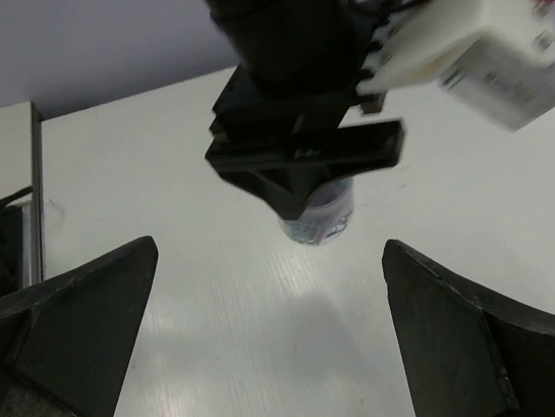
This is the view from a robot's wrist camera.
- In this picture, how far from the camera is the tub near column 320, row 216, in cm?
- About 27 centimetres from the camera.
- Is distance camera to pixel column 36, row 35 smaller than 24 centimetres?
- no
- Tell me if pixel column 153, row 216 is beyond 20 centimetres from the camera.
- yes
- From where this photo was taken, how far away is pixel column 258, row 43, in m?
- Close to 0.16 metres.
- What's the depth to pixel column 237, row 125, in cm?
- Close to 21 centimetres.
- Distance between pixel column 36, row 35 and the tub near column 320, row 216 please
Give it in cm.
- roughly 51 centimetres
